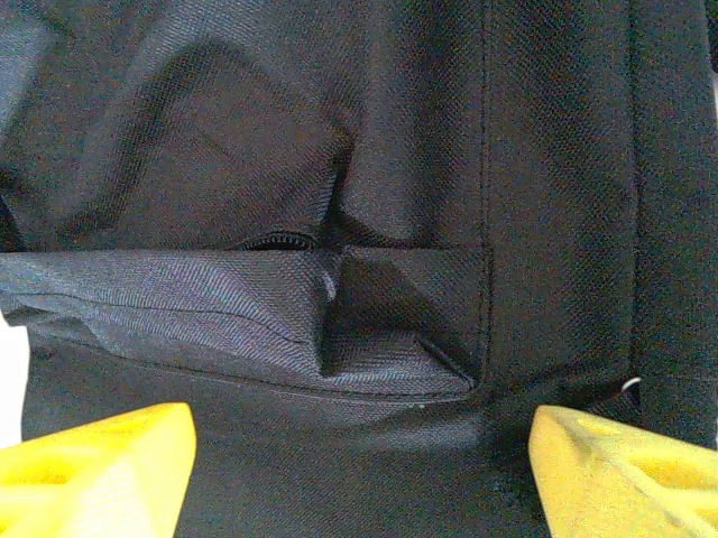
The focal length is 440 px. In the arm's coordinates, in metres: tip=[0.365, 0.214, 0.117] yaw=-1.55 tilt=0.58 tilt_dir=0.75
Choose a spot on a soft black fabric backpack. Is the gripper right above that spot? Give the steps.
Soft black fabric backpack: at (367, 230)
Going straight down, the gripper lands at: (405, 387)
Gap right in the picture ~ -0.012 m
Gap up in the picture ~ 0.043 m
Picture right, in the arm's axes = (cos(yaw), sin(yaw)) = (cos(-1.55), sin(-1.55)) = (0.021, -1.000)
Picture up, in the arm's axes = (-sin(yaw), cos(yaw)) = (1.000, 0.021)
Move = gap right * picture right + gap up * picture up = -0.012 * (0.021, -1.000) + 0.043 * (1.000, 0.021) = (0.043, 0.013) m
New position = tip + move = (0.365, 0.214) + (0.043, 0.013) = (0.408, 0.227) m
Length of the move = sqrt(0.043**2 + 0.013**2) = 0.045 m
Lined up (within 0.02 m)? 0.045 >= 0.02, so no
